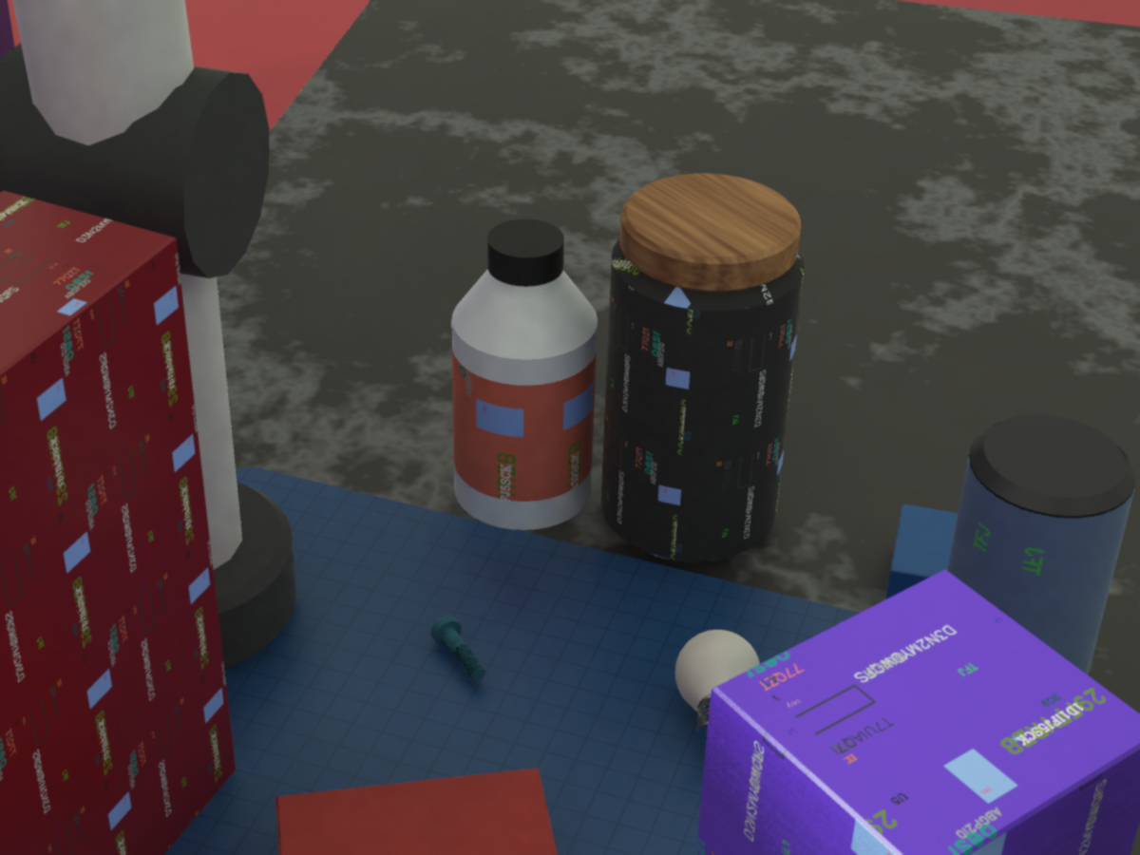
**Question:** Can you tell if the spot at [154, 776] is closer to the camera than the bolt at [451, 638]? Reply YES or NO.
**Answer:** YES

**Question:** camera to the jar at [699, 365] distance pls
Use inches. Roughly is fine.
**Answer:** 28 inches

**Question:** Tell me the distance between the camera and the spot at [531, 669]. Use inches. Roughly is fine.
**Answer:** 28 inches

